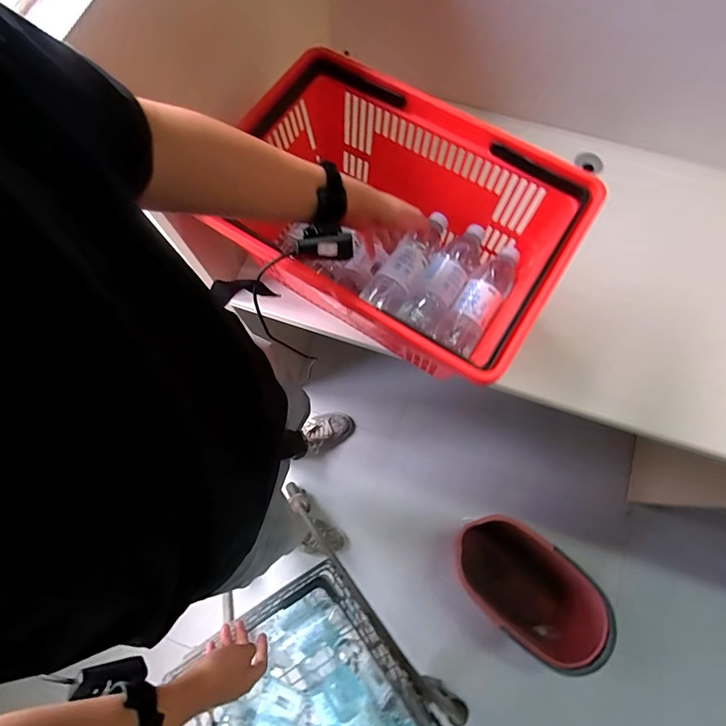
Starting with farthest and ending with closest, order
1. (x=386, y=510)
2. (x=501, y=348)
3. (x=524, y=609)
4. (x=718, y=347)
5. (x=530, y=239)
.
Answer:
(x=386, y=510), (x=524, y=609), (x=718, y=347), (x=530, y=239), (x=501, y=348)

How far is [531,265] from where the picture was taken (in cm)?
66.8

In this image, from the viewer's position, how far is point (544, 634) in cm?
110.6

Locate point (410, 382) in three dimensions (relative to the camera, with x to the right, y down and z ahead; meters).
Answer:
(0.164, 0.065, 1.442)

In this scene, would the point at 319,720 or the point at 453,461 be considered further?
the point at 453,461

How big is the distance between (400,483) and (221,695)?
93.8cm

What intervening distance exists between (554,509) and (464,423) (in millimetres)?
356

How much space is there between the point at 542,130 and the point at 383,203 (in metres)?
0.61

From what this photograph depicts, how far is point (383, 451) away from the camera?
1.43m

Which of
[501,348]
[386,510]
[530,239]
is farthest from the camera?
[386,510]

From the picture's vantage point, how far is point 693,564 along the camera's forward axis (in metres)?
1.60

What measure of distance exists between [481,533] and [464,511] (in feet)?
0.25

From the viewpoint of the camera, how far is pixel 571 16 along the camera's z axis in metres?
0.75

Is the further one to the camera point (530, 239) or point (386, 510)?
point (386, 510)

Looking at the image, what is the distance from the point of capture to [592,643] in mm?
1056

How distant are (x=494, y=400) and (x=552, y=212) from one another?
2.664 feet

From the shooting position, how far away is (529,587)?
116.4 centimetres

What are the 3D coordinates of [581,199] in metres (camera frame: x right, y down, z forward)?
(0.292, -0.218, 0.561)

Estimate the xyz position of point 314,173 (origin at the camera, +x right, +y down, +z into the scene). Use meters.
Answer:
(-0.053, -0.208, 0.460)

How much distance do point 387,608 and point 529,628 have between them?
38.8cm

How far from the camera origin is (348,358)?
1476 millimetres

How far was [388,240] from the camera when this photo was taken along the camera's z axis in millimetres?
701

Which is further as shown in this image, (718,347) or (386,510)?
(386,510)
